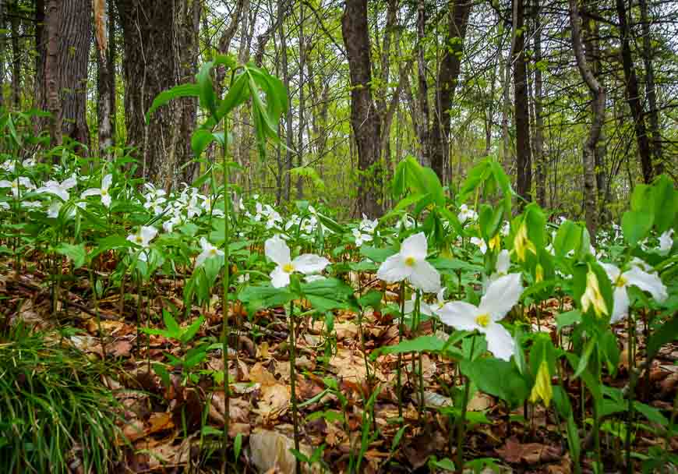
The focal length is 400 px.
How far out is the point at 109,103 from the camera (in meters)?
5.11

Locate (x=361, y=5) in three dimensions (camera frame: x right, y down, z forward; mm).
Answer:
(294, -3074, 5305)

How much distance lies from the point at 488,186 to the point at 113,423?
133cm

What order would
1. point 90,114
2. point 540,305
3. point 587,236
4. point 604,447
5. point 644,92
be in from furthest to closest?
1. point 90,114
2. point 644,92
3. point 540,305
4. point 604,447
5. point 587,236

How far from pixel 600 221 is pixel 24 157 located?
8.13m

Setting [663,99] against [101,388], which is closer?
[101,388]

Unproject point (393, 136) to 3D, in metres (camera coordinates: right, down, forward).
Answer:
(2.13, -3.98, 15.77)

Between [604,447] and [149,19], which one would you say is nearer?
[604,447]

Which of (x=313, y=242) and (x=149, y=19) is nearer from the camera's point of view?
(x=313, y=242)

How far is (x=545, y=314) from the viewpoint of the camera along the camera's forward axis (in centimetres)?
248

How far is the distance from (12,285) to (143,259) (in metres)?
1.07

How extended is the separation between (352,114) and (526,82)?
262 centimetres

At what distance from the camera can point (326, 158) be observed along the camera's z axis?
50.8 ft

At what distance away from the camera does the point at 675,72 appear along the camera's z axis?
520 cm

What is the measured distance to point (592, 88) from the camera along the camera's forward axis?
312cm

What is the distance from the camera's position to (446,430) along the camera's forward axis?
1326 millimetres

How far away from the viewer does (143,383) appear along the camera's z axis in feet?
4.74

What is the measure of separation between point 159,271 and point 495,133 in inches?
464

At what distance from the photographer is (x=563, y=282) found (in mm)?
916

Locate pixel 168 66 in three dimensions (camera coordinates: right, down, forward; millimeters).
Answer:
(-1799, -1799, 4227)

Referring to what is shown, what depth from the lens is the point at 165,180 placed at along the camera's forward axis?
372cm

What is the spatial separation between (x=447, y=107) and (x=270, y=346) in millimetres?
5758

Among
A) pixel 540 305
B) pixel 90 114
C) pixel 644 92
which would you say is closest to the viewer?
pixel 540 305
